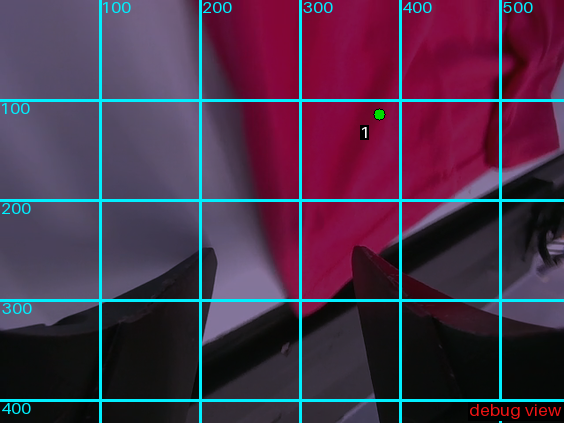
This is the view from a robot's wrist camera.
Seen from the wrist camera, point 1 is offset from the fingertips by 4.9 cm to the right.
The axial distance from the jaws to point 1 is 5.6 cm.
